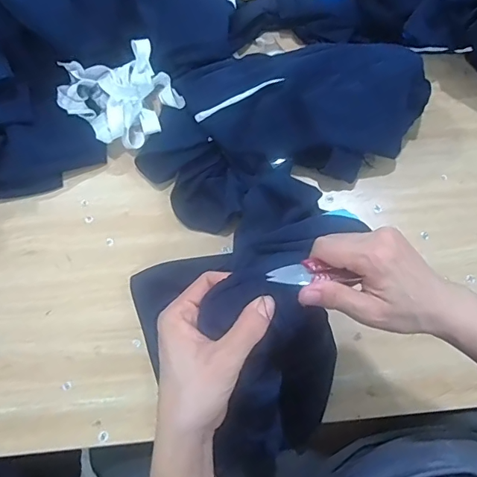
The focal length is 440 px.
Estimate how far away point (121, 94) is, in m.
0.571
